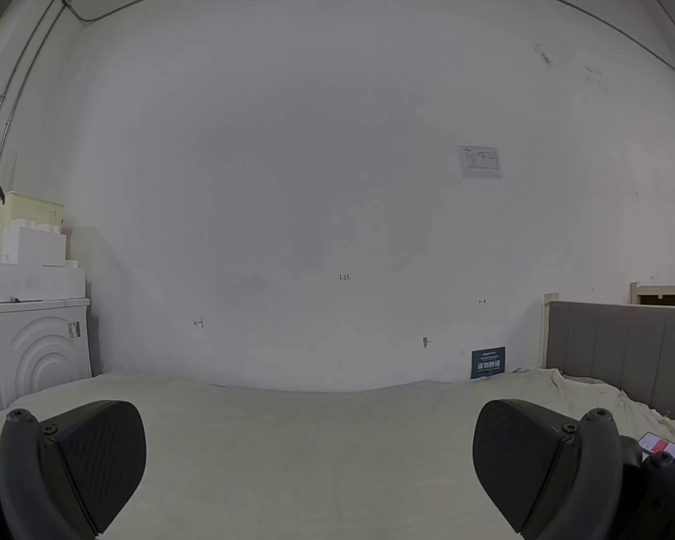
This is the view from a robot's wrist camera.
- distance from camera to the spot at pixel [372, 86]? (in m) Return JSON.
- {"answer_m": 1.253}
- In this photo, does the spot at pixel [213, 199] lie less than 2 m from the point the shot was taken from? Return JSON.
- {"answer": true}
